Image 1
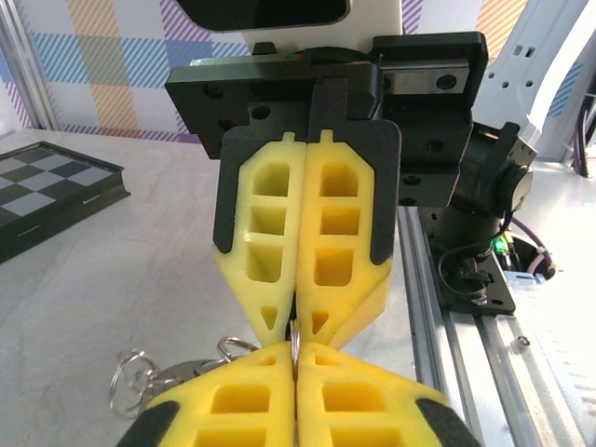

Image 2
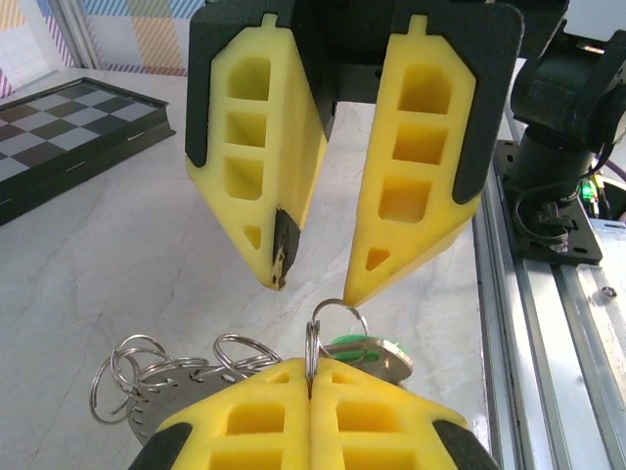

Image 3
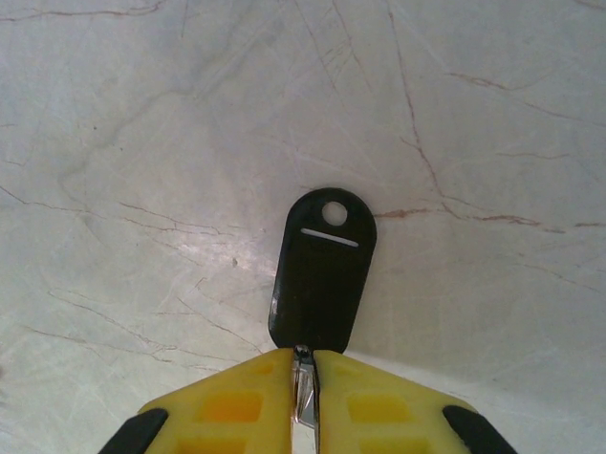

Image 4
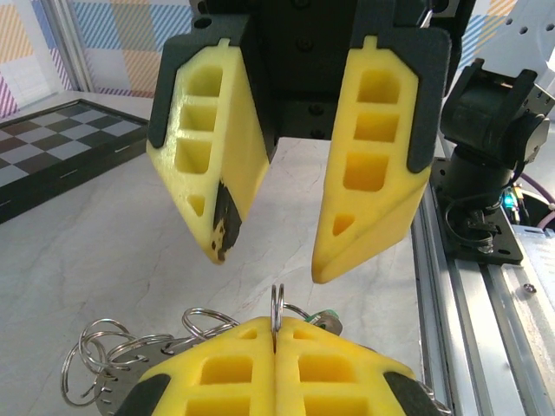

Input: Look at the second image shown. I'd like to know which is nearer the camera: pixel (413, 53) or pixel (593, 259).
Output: pixel (413, 53)
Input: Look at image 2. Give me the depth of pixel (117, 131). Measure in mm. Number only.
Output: 436
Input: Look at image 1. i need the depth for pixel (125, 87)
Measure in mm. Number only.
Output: 718
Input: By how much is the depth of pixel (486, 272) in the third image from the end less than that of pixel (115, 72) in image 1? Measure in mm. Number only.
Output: 382
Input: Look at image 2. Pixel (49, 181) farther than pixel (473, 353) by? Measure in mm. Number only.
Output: 130
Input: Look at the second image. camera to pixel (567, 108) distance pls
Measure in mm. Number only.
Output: 294
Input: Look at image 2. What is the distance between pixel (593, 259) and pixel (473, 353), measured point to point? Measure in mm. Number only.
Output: 147
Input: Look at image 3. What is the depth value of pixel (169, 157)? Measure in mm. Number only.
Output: 97
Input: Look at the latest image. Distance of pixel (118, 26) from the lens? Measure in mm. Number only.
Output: 712
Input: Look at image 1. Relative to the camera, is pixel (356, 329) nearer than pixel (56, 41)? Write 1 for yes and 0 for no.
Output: 1
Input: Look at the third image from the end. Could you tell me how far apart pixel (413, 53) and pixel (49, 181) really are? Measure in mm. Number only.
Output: 425
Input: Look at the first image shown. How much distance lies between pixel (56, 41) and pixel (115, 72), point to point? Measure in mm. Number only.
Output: 118
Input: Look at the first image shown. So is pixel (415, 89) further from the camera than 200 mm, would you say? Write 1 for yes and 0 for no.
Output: 0
